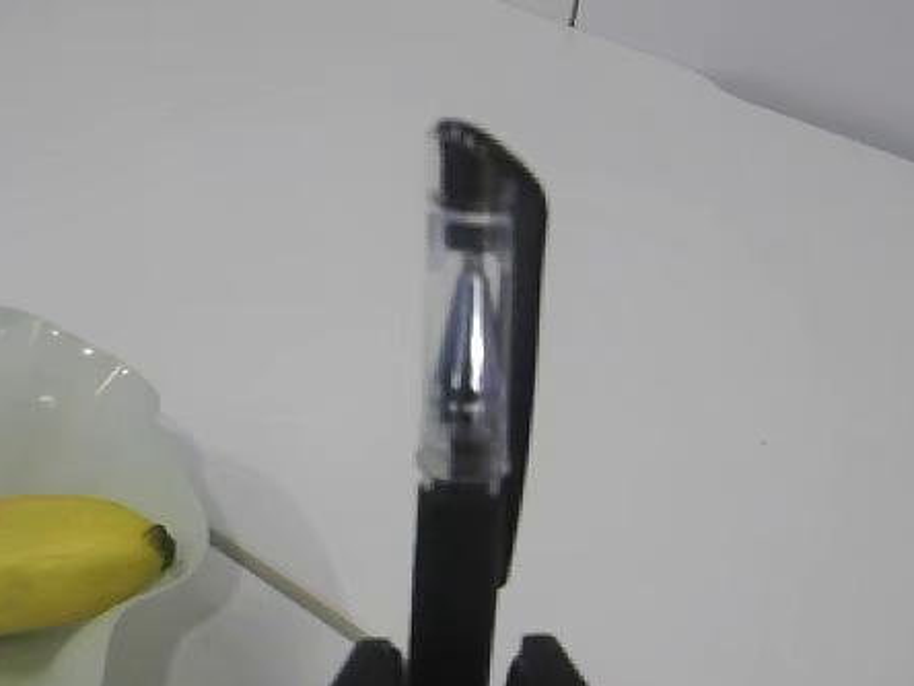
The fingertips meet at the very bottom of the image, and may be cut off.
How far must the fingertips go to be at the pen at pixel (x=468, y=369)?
4.0 cm.
